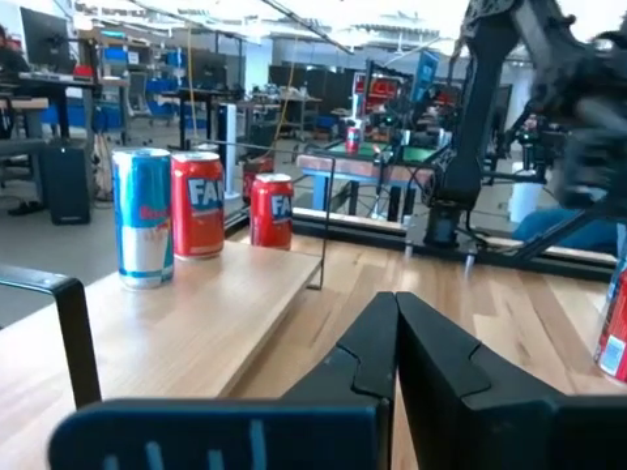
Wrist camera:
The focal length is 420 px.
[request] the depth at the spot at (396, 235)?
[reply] 813 millimetres.
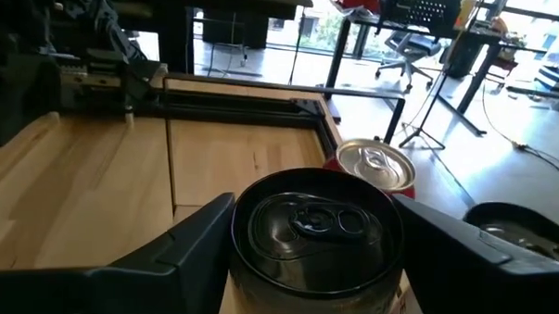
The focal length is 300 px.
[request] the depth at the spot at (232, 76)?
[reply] 2695 millimetres.
